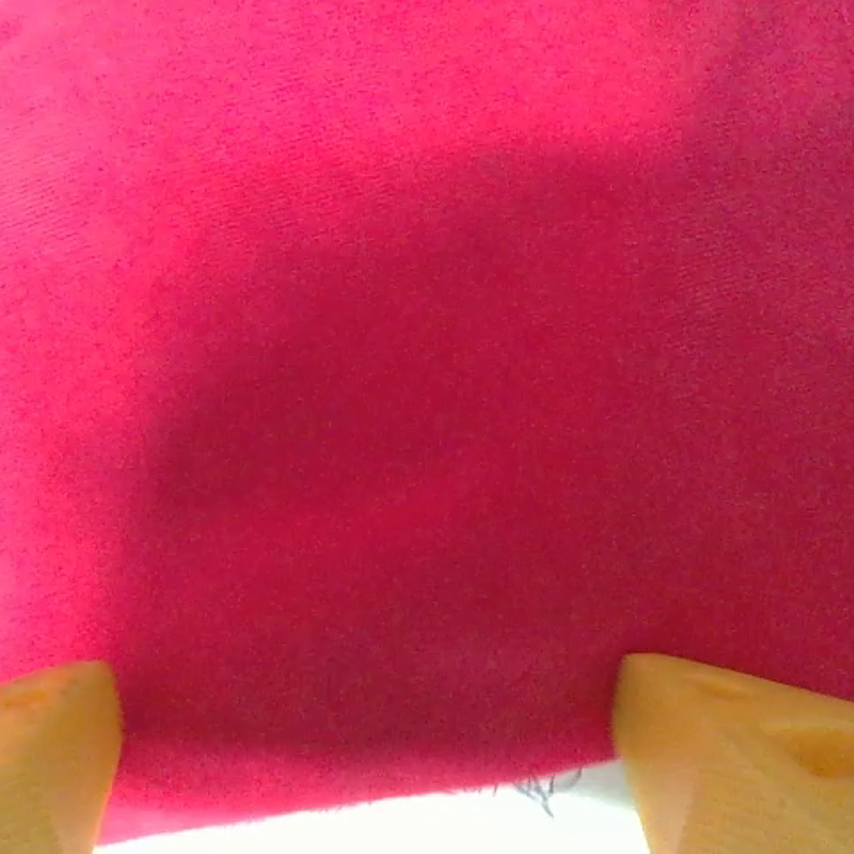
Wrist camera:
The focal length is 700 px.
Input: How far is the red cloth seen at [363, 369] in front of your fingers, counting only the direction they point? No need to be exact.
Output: 0.02 m
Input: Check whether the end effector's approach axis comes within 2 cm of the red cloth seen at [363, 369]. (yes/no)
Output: No
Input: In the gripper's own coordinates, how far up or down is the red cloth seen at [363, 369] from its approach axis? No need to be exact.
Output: Up: 0.04 m
